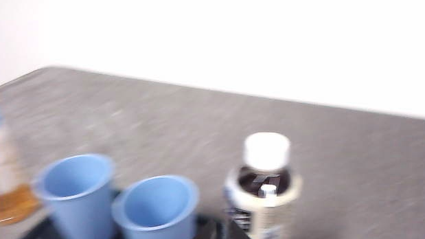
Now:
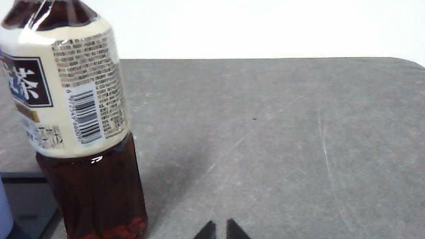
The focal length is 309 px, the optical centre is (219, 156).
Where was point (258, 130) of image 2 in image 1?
[398, 215]
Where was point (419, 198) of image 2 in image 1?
out of view
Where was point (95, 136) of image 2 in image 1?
out of view
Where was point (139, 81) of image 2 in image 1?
[288, 129]
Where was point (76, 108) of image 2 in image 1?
[267, 238]
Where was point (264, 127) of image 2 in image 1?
[406, 213]
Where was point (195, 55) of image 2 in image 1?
[345, 102]
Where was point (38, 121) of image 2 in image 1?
hidden
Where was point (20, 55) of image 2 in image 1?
[243, 209]
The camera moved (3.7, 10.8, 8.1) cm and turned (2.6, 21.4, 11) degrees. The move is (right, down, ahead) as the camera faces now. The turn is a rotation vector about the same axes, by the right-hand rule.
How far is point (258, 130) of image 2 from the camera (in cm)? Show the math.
In image 1: (398, 215)
Lens distortion: small
With the camera's turn undone = (398, 215) rotated by (-2.6, -21.4, -11) degrees = (275, 200)
Disparity in y = 200 - 130 = 70 px
Pixels from centre = 200 - 156 = 44 px
Depth = (focal length * move down - pixels from centre * move ahead) / disparity = (309 * 10.8 - 44 * 8.1) / 70 = (3337.2 - 356.4) / 70 = 2980.8 / 70 = 42.6 cm
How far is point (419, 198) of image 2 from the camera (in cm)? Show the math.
In image 1: out of view, so can't triangulate
Estimated depth ~ 31.0 cm
